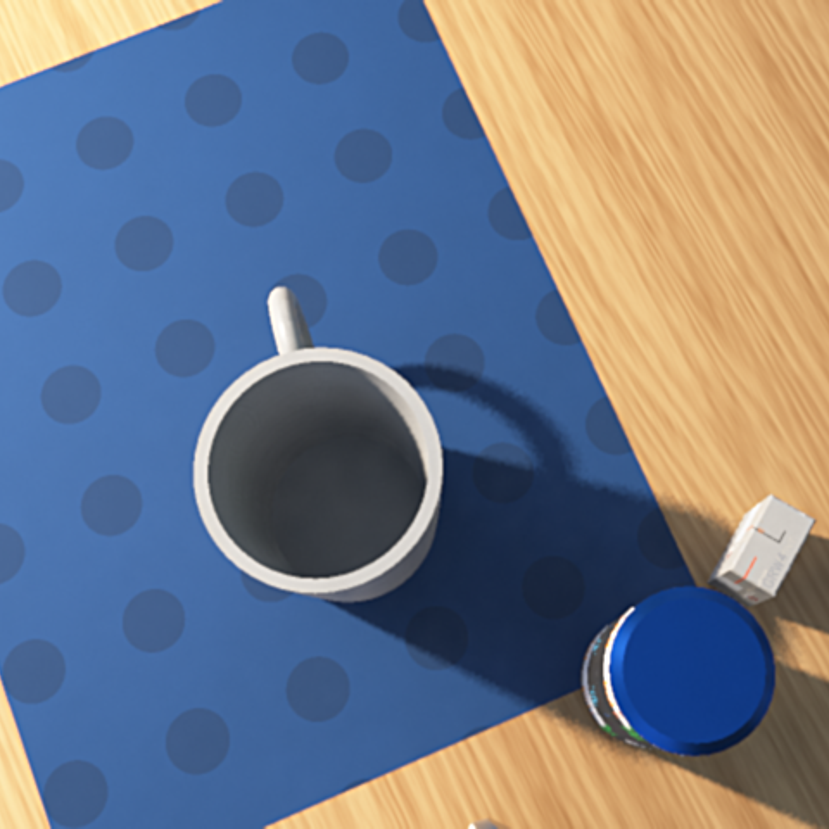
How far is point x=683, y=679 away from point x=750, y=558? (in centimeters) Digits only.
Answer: 10.1
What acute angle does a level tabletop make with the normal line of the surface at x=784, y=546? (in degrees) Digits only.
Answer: 90
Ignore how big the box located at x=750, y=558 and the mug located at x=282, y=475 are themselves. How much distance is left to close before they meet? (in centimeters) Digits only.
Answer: 11.4
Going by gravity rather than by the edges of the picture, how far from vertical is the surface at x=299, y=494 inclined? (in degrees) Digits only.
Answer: 90
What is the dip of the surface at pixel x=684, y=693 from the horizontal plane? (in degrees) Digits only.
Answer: 0
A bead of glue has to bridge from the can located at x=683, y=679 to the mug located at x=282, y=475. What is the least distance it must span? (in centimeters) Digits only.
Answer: 7.3
